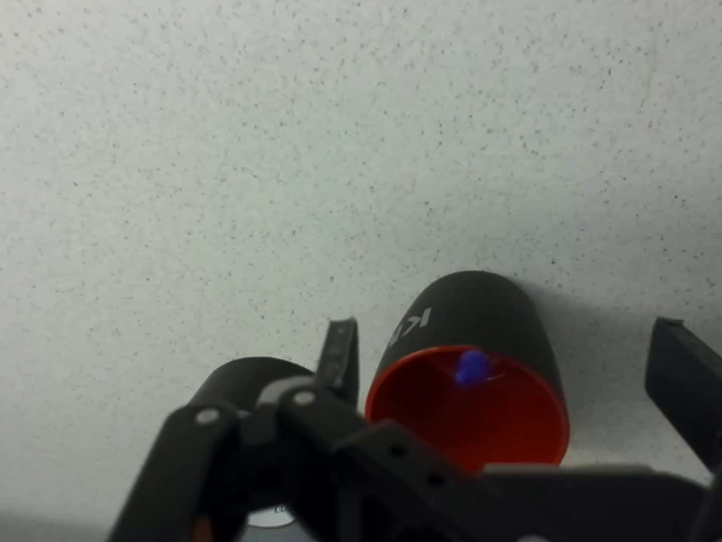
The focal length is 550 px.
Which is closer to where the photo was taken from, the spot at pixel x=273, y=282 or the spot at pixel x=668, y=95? the spot at pixel x=668, y=95
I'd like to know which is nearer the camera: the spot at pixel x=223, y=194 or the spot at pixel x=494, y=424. the spot at pixel x=494, y=424
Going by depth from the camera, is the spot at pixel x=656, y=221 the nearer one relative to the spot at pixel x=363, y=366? yes
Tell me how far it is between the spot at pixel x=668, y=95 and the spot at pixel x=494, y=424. 17.0 cm
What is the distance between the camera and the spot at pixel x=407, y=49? 25.7 cm
